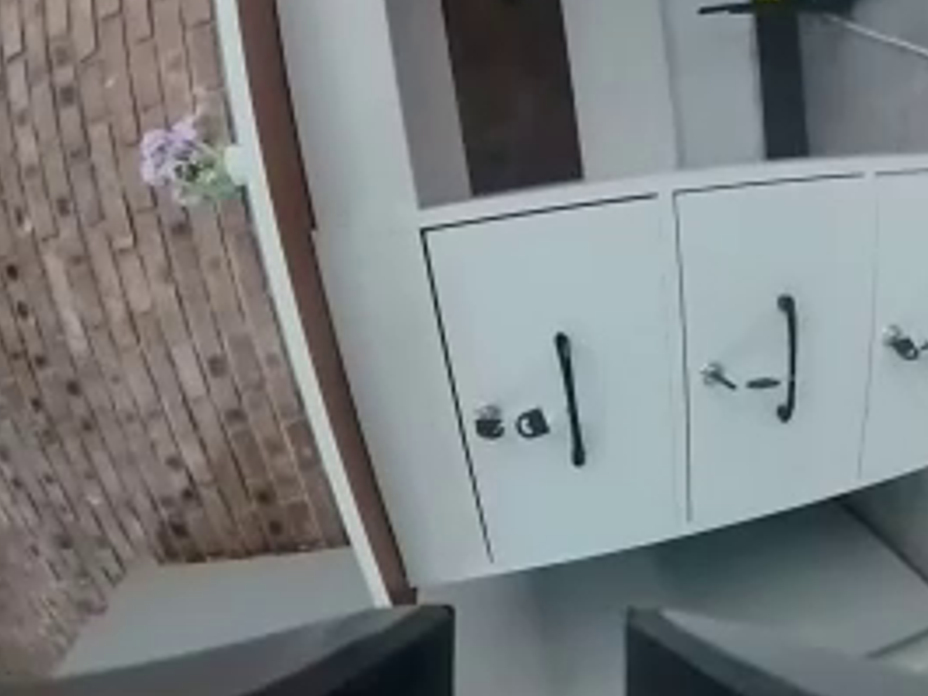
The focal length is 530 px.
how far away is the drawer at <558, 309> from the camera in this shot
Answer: 39.5 cm
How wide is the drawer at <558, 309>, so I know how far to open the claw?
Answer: 17.2 cm
